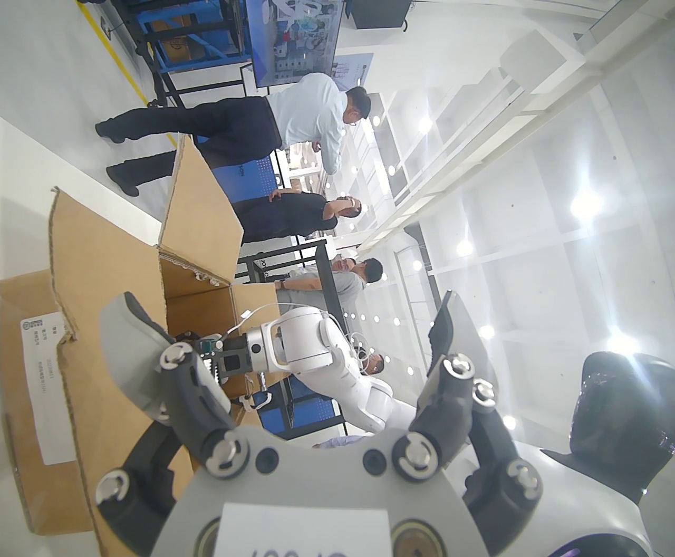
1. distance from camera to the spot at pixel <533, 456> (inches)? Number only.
16.0
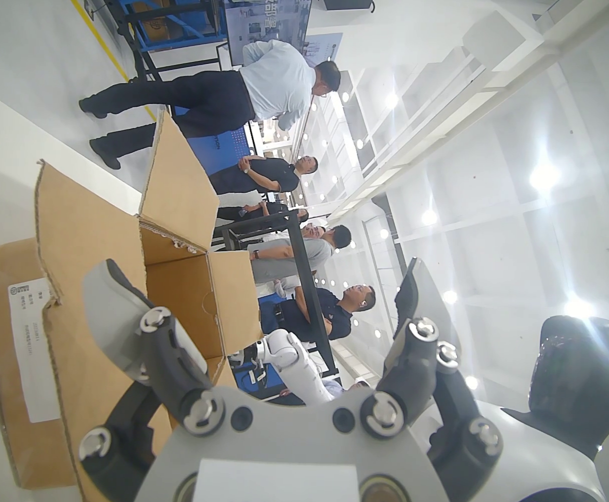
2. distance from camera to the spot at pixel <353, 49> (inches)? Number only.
120.7
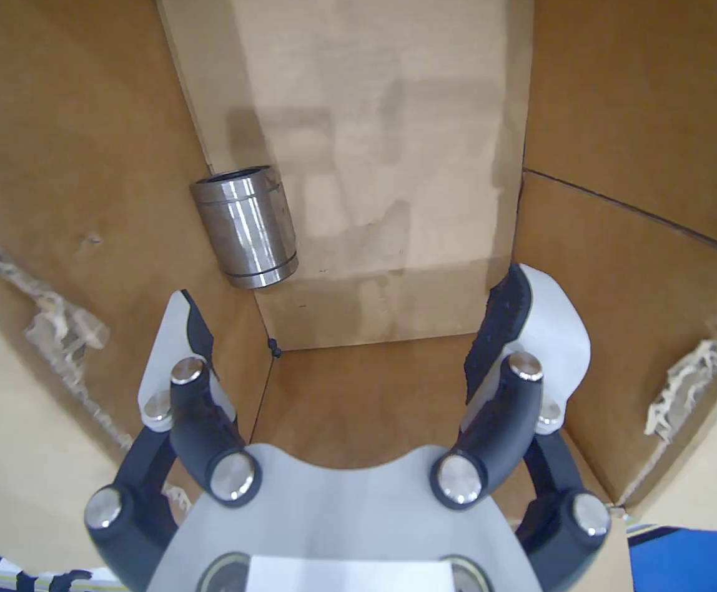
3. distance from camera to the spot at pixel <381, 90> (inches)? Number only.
6.8
